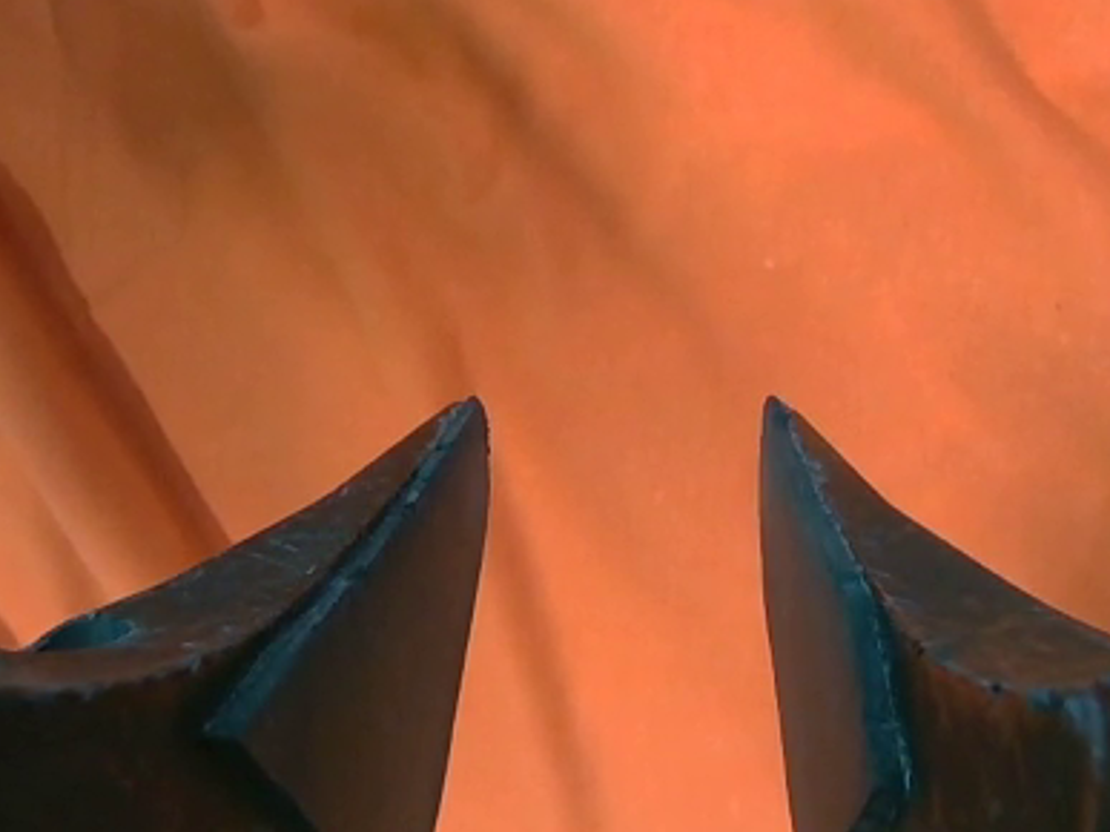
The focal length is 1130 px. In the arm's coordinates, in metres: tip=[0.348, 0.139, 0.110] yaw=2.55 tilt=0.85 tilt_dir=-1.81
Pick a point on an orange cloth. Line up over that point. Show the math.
Orange cloth: pixel (334, 55)
Going straight down, the gripper lands at: (809, 341)
Gap right in the image ≈ -0.119 m
Gap up in the image ≈ 0.064 m
Image right, in the arm's axes = (cos(yaw), sin(yaw)) = (cos(2.55), sin(2.55)) = (-0.830, 0.558)
Image up, in the arm's axes = (-sin(yaw), cos(yaw)) = (-0.558, -0.830)
Move = gap right * image right + gap up * image up = -0.119 * (-0.830, 0.558) + 0.064 * (-0.558, -0.830) = (0.063, -0.120) m
Goal = tip + move = (0.348, 0.139) + (0.063, -0.120) = (0.411, 0.019) m
Distance to move = sqrt(0.063^2 + (-0.120)^2) = 0.136 m
Lined up before moving (within 0.02 m)? 0.136 >= 0.02, so no
